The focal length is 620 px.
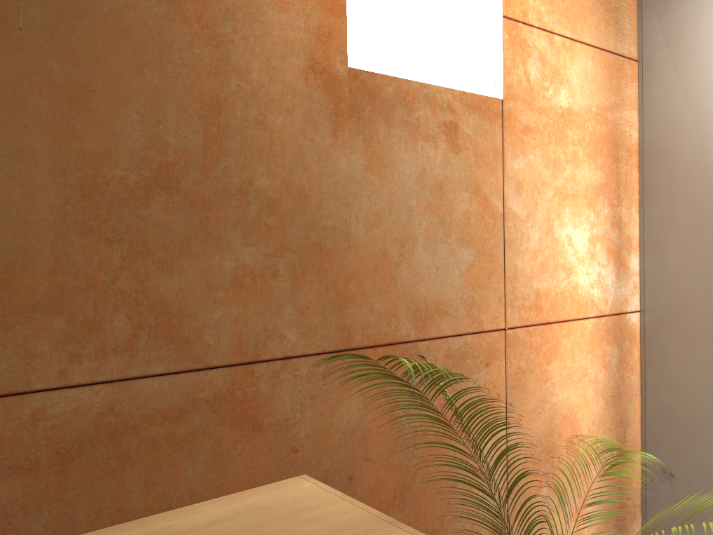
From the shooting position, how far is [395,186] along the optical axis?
1666 mm

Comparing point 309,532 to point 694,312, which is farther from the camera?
point 694,312

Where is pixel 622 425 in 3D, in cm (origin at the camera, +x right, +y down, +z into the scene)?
(101, 60, 236)

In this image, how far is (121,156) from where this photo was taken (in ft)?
4.04

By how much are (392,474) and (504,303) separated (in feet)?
2.08

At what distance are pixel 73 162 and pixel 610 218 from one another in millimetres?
1856

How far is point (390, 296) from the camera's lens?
1.66m

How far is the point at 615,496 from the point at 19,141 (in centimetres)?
226

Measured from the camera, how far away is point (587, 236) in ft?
7.25

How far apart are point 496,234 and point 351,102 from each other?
25.3 inches

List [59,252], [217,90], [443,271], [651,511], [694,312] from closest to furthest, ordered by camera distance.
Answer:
[59,252]
[217,90]
[443,271]
[694,312]
[651,511]

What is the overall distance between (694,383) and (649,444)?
12.3 inches

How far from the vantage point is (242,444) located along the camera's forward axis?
140cm

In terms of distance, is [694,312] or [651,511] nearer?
[694,312]

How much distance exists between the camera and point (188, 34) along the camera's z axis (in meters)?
1.31

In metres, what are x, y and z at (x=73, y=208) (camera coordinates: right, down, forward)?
(-0.54, -0.11, 1.18)

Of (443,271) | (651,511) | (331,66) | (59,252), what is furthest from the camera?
(651,511)

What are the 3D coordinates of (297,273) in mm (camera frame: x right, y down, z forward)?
(-140, 13, 1480)

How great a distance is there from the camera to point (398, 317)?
1675mm

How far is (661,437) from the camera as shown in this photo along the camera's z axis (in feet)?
7.78

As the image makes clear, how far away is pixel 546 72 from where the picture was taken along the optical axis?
6.76 ft

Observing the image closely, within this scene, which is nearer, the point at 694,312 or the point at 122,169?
the point at 122,169

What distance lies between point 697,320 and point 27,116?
2.20m
